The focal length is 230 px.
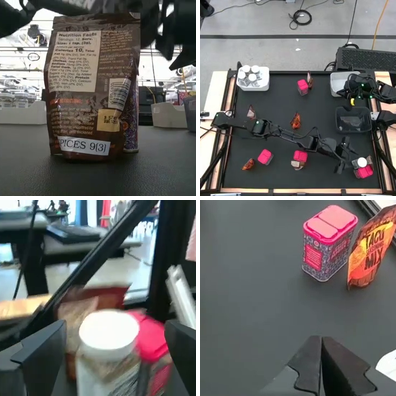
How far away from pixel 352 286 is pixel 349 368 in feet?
0.92

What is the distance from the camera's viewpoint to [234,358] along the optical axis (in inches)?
11.07

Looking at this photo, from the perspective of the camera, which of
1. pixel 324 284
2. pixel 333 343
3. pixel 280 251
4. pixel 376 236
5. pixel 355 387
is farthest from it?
pixel 280 251

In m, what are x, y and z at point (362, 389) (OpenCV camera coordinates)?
(0.017, 0.024, 0.059)

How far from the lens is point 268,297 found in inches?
13.06

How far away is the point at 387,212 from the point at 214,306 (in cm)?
24.8

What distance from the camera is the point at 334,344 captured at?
93mm

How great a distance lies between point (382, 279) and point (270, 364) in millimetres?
208

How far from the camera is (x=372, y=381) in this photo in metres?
0.06

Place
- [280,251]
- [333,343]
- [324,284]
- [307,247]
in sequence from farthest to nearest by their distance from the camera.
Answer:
[280,251] > [324,284] > [307,247] > [333,343]

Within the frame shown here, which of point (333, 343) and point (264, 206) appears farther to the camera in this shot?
point (264, 206)

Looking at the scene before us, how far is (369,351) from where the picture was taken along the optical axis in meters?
0.29

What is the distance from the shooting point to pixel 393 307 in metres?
0.32

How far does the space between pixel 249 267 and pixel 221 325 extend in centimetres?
10.5

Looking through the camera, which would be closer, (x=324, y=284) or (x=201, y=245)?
(x=324, y=284)

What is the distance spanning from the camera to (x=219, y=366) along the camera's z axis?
27.5 cm

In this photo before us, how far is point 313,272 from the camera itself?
1.118 feet

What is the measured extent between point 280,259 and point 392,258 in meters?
0.18

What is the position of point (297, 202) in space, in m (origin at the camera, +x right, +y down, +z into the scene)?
(-0.001, -0.184, 0.455)

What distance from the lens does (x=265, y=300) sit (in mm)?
329

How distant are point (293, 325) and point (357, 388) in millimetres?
249

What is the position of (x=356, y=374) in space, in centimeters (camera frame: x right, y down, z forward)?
(1.7, 2.2, 6.7)

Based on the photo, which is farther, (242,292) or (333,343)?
(242,292)
